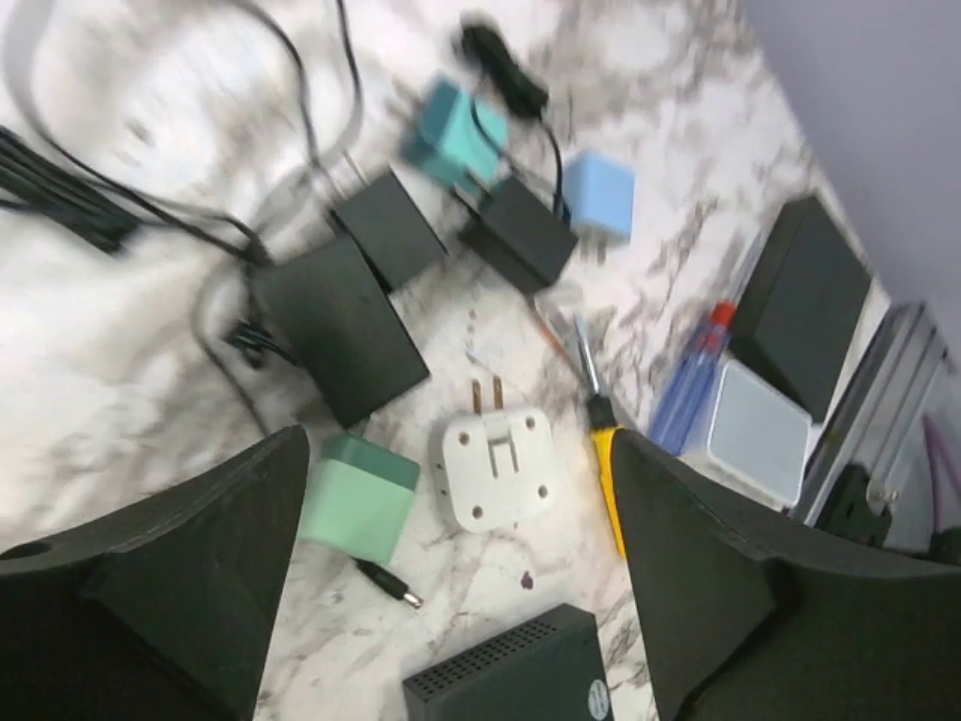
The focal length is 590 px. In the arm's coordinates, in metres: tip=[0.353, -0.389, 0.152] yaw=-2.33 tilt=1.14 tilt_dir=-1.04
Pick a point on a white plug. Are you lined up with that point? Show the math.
White plug: at (500, 472)
Spot straight below the gripper: (332, 456)
Error right in the image ≈ 0.092 m
Error up in the image ≈ -0.007 m
Image right, in the arm's axes = (cos(yaw), sin(yaw)) = (cos(-2.33), sin(-2.33)) = (-0.688, -0.725)
Image up, in the arm's axes = (-sin(yaw), cos(yaw)) = (0.725, -0.688)
Move = error right × image right + error up × image up = 0.092 × (-0.688, -0.725) + (-0.007) × (0.725, -0.688) = (-0.068, -0.062) m
New position = tip + move = (0.353, -0.389) + (-0.068, -0.062) = (0.285, -0.451) m
Length of the move = √((-0.068)² + (-0.062)²) = 0.092 m
Lined up (within 0.02 m)? 0.092 ≥ 0.02, so no
